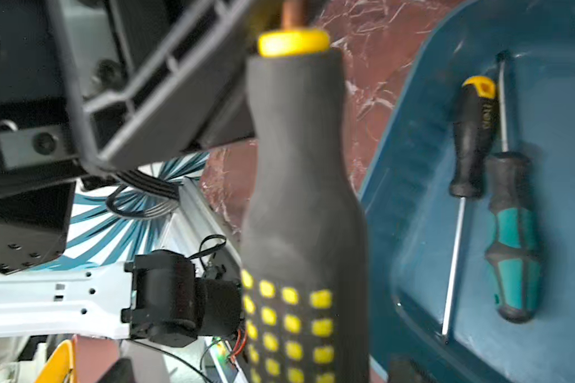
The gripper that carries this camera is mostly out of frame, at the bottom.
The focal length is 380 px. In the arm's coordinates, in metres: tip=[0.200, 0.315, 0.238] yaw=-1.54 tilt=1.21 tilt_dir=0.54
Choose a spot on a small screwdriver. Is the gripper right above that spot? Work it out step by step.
Small screwdriver: at (514, 259)
Where the gripper would land: (567, 380)
Gap right in the image ≈ 0.001 m
Gap up in the image ≈ 0.061 m
Image right, in the arm's axes = (cos(yaw), sin(yaw)) = (cos(-1.54), sin(-1.54)) = (0.031, -1.000)
Image up, in the arm's axes = (-sin(yaw), cos(yaw)) = (1.000, 0.031)
Move = gap right × image right + gap up × image up = 0.001 × (0.031, -1.000) + 0.061 × (1.000, 0.031) = (0.061, 0.001) m
New position = tip + move = (0.200, 0.315) + (0.061, 0.001) = (0.261, 0.316) m
Distance to move = √(0.061² + 0.001²) = 0.061 m
Lined up (within 0.02 m)? 0.061 ≥ 0.02, so no
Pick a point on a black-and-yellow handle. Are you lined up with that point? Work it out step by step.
Black-and-yellow handle: at (302, 231)
Where the gripper would land: (567, 380)
Gap right in the image ≈ 0.040 m, after correcting for the viewing angle (in raw pixels, the point is left of the landing spot)
Gap up in the image ≈ 0.022 m
Image right, in the arm's axes = (cos(yaw), sin(yaw)) = (cos(-1.54), sin(-1.54)) = (0.031, -1.000)
Image up, in the arm's axes = (-sin(yaw), cos(yaw)) = (1.000, 0.031)
Move = gap right × image right + gap up × image up = 0.040 × (0.031, -1.000) + 0.022 × (1.000, 0.031) = (0.023, -0.039) m
New position = tip + move = (0.200, 0.315) + (0.023, -0.039) = (0.223, 0.276) m
Distance to move = √(0.023² + (-0.039)²) = 0.045 m
Lined up (within 0.02 m)? 0.045 ≥ 0.02, so no
